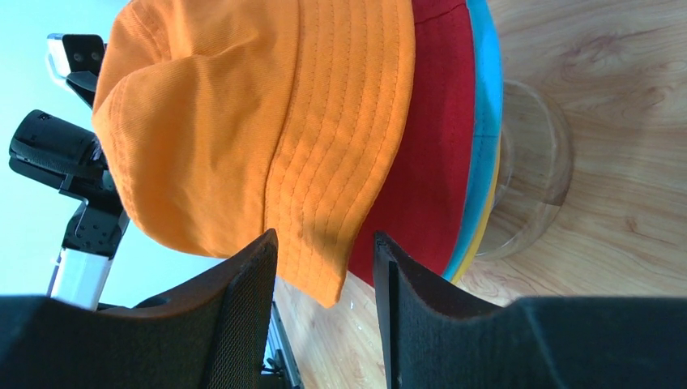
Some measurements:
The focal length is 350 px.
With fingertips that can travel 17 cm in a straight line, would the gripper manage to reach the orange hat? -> Yes
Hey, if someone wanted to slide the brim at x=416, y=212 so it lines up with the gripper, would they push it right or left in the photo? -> left
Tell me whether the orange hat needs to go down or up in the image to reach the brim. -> down
